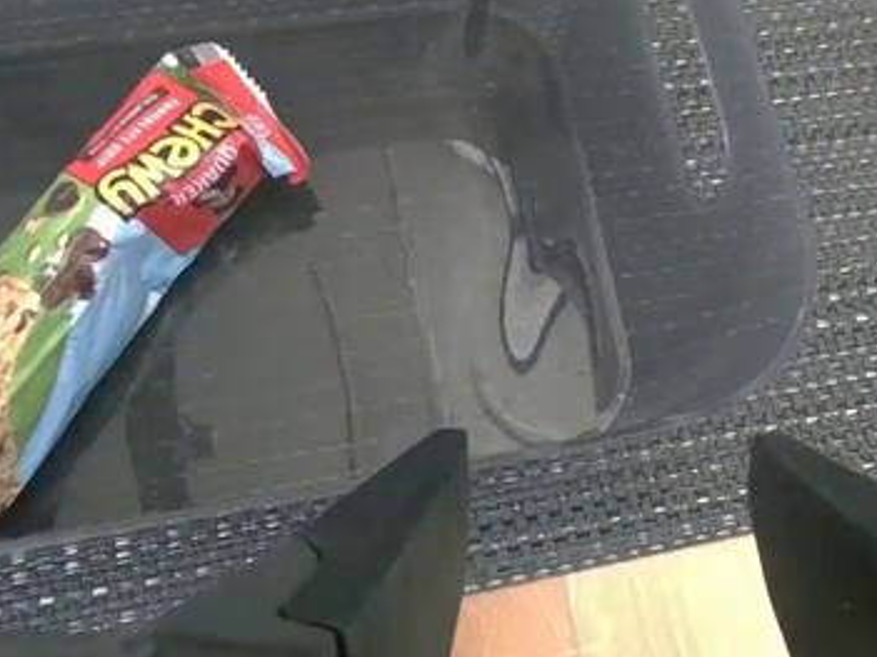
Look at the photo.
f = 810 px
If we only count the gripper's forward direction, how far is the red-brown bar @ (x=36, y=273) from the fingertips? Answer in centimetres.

6 centimetres from the fingertips.

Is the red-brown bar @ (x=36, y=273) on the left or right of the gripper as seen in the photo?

That's left.

